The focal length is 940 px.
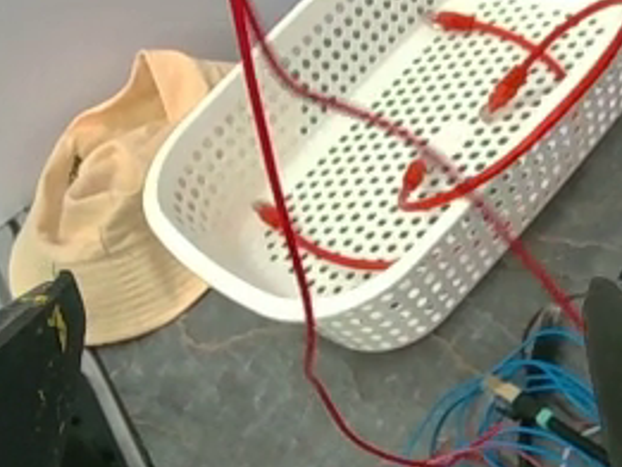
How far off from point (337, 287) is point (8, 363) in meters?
0.478

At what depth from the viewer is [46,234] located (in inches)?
27.51

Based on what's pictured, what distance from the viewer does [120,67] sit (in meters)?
0.793

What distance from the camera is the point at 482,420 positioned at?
0.495 metres

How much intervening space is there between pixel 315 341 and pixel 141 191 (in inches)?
6.48

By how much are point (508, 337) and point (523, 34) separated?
24.5 centimetres

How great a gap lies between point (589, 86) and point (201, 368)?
0.991ft

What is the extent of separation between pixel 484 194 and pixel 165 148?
0.236m

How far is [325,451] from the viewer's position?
1.743 ft

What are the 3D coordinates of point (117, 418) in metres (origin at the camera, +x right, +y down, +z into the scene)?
(-0.125, 0.120, 0.620)

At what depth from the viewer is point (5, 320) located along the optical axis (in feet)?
0.418

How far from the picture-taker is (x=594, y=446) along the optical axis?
434 mm

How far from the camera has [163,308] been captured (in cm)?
65.3

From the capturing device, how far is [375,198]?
2.048 ft

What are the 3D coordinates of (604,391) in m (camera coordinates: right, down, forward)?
(0.044, 0.024, 0.140)

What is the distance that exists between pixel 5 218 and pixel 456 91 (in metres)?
0.413

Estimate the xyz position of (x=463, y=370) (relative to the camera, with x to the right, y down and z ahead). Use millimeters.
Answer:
(85, 75, 519)

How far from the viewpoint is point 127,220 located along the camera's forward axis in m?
0.641
